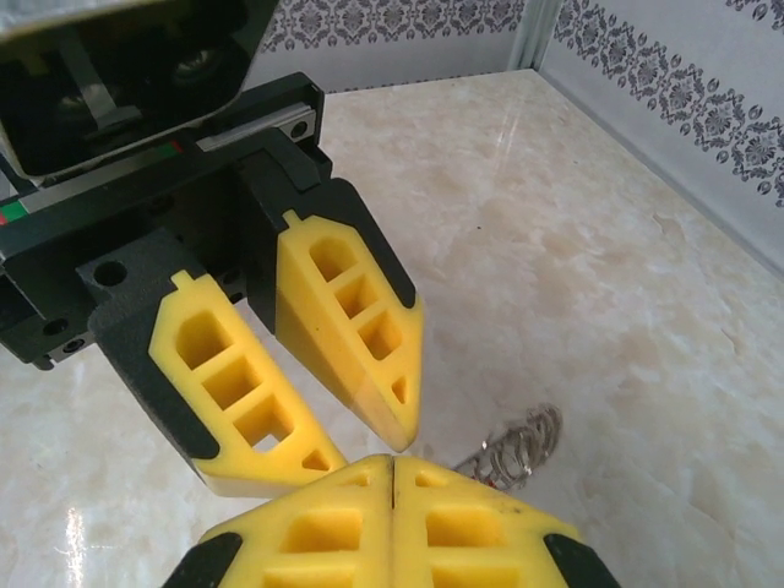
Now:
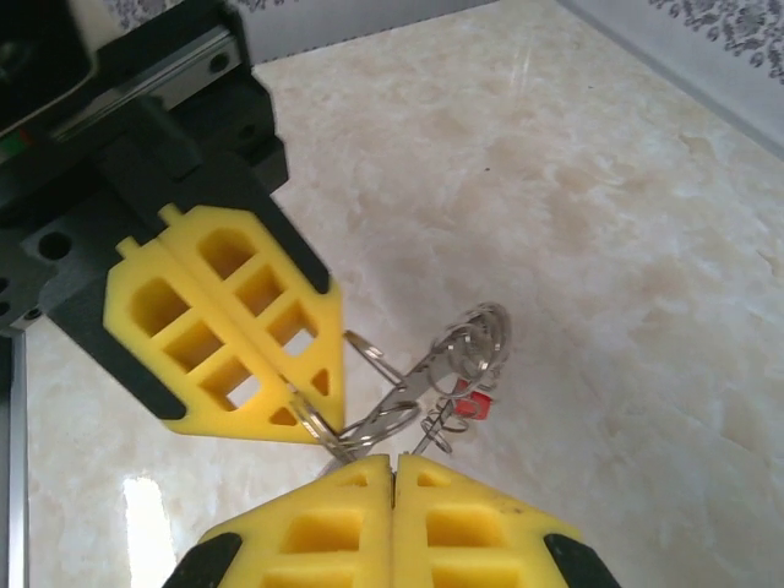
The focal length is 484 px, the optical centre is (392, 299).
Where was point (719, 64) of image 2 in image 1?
[689, 156]
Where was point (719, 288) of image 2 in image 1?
[688, 361]
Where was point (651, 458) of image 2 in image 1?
[625, 522]
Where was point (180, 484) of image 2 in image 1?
[151, 521]
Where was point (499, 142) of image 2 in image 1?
[490, 203]
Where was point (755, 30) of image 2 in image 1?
[721, 131]
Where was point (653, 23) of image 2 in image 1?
[632, 112]
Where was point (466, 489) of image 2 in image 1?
on the gripper
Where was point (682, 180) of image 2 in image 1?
[656, 257]
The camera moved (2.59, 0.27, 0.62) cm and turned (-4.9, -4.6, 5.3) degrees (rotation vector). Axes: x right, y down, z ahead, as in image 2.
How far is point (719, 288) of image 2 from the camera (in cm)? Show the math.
In image 1: (688, 361)
Lens distortion: small
Corrected for the turn = (688, 361) rotated by (4.9, 4.6, -5.3) degrees = (745, 291)
Disparity in x = 745 − 719 = 26 px
Pixels from centre = 745 − 392 = 353 px
Depth = (focal length × move right − pixels from centre × move ahead) ÷ disparity = (484 × 2.59 − 353 × 0.62) ÷ 26 = (1253.56 − 218.86) ÷ 26 = 1034.7 ÷ 26 = 39.8 cm
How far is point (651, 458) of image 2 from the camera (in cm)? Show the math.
In image 1: (625, 522)
Lens distortion: small
Corrected for the turn = (625, 522) rotated by (4.9, 4.6, -5.3) degrees = (684, 458)
Disparity in x = 684 − 651 = 33 px
Pixels from centre = 684 − 392 = 292 px
Depth = (focal length × move right − pixels from centre × move ahead) ÷ disparity = (484 × 2.59 − 292 × 0.62) ÷ 33 = (1253.56 − 181.04) ÷ 33 = 1072.52 ÷ 33 = 32.5 cm
